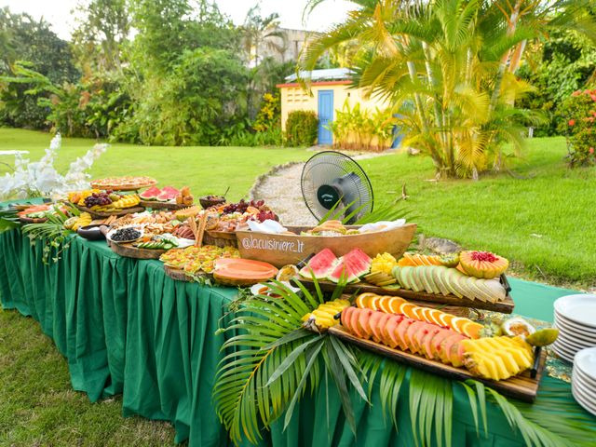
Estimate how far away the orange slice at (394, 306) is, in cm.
166.8
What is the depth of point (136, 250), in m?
2.580
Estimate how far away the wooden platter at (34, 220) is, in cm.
357.4
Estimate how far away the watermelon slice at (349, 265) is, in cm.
185.3
